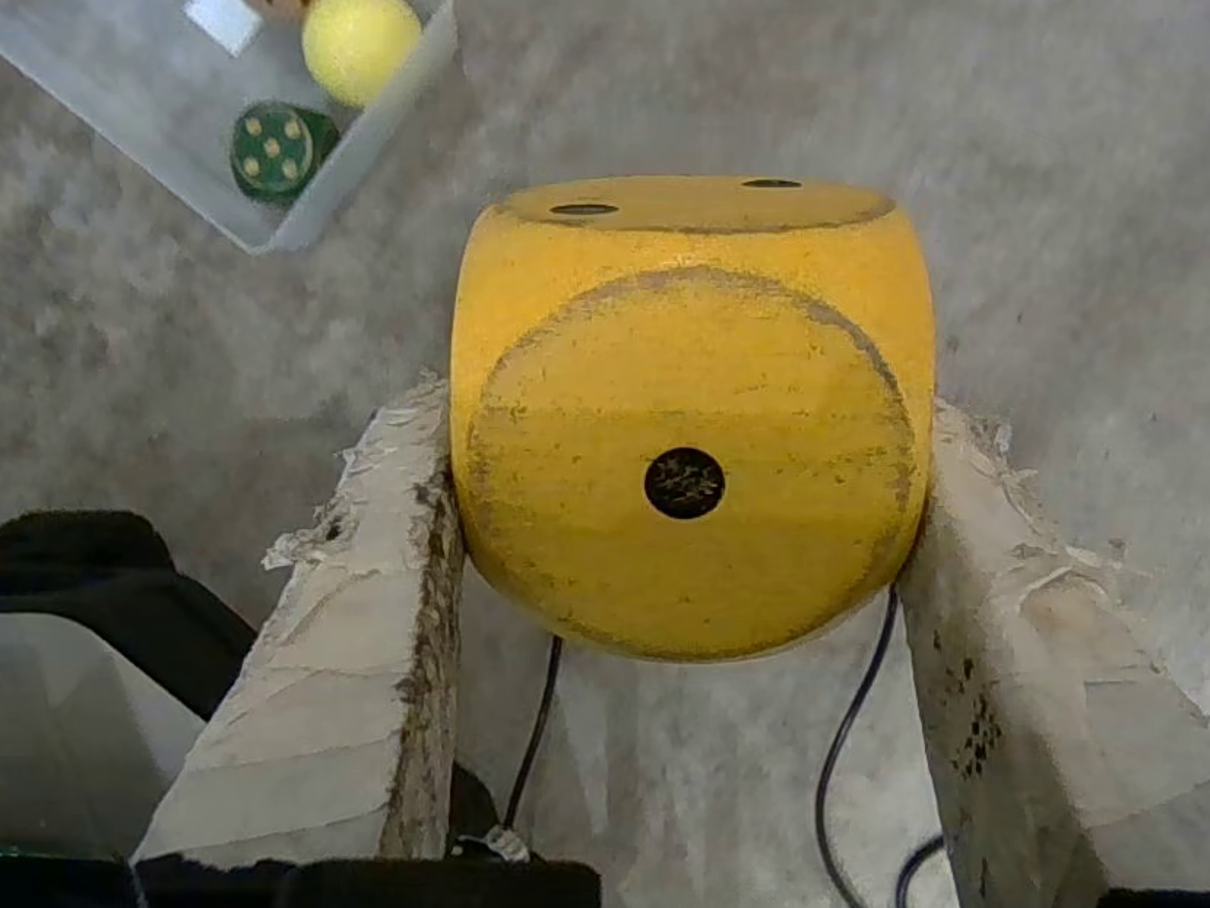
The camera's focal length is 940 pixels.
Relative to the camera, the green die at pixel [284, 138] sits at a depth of 52.1 cm.
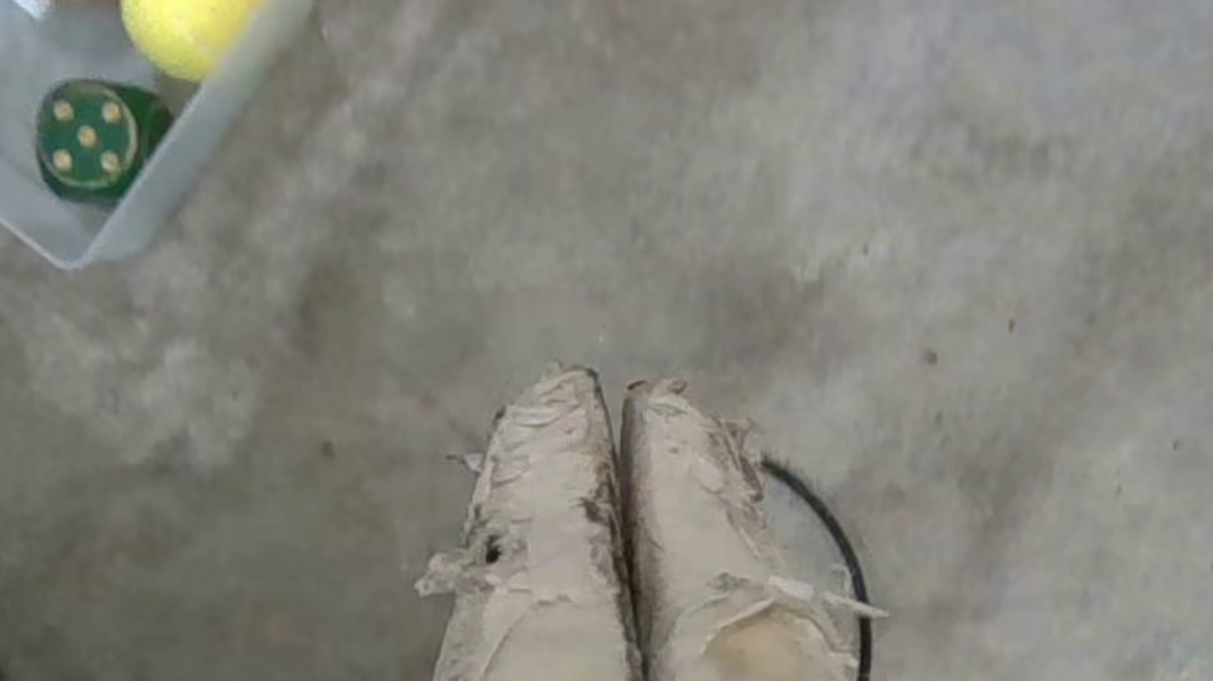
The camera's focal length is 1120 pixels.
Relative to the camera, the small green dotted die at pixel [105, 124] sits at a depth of 50.0 cm.
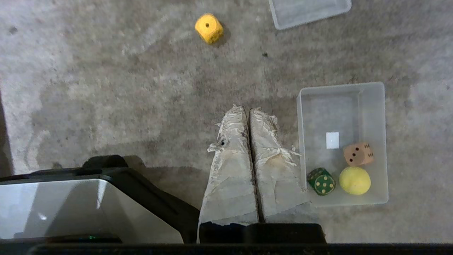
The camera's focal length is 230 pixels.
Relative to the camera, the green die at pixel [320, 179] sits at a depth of 52.3 cm.
